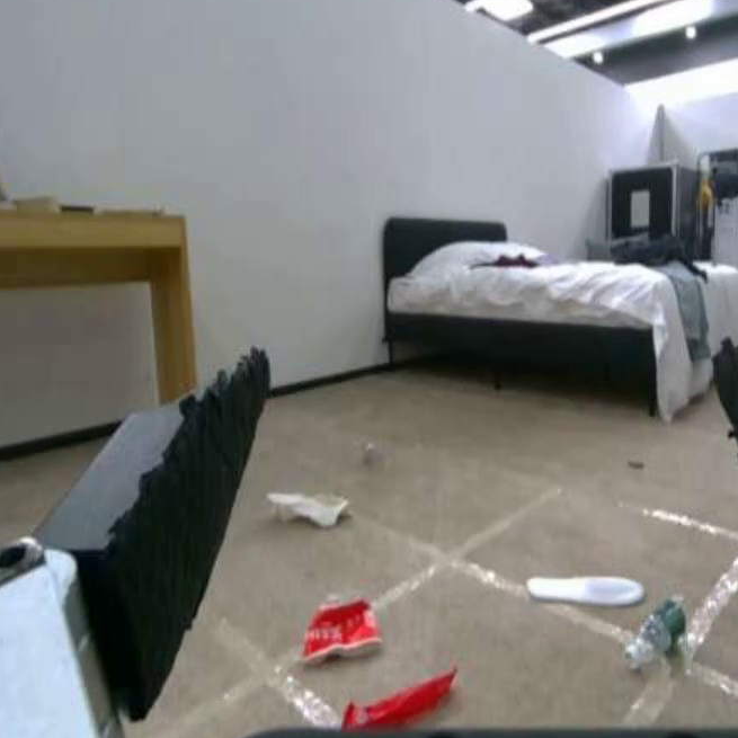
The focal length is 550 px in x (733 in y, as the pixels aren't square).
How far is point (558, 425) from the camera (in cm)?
263.2
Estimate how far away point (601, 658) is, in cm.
110.6
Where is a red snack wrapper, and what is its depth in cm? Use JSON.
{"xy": [343, 629], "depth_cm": 115.4}
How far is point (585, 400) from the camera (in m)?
3.022
